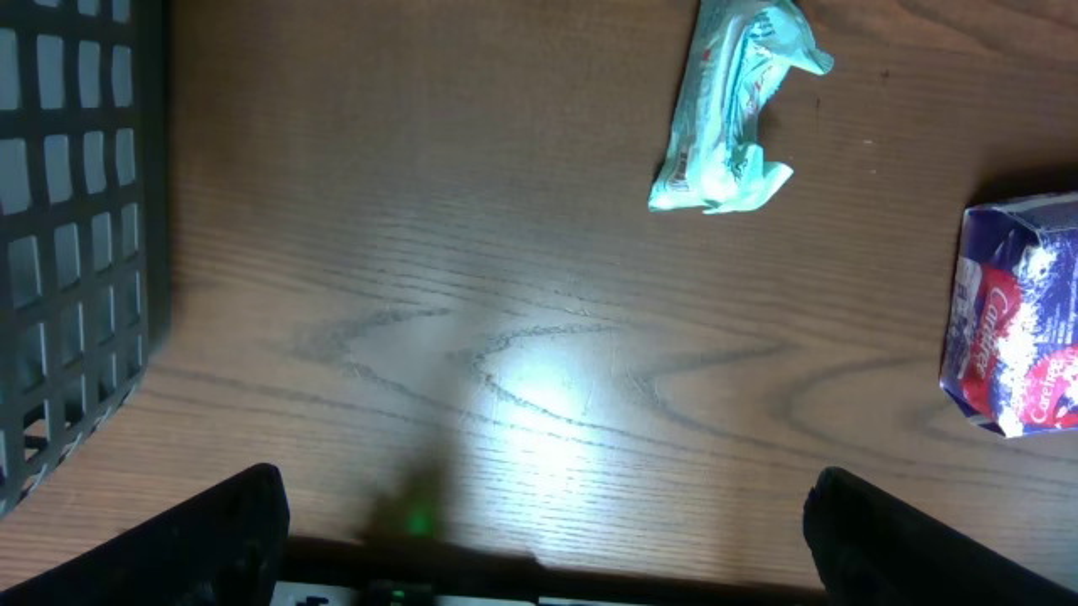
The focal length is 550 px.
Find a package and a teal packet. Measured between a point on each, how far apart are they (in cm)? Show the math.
Package: at (1008, 372), depth ≈ 29.8 cm
Teal packet: at (753, 41), depth ≈ 24.6 cm
Difference across the image ≈ 22.5 cm
Depth difference = 29.8 - 24.6 = 5.2 cm
Straight-line distance = √(difference across the image² + depth difference²) = √(22.5² + 5.2²) = 23.1 cm
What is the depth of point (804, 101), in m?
0.30
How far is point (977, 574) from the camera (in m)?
0.06
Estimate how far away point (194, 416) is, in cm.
36.4
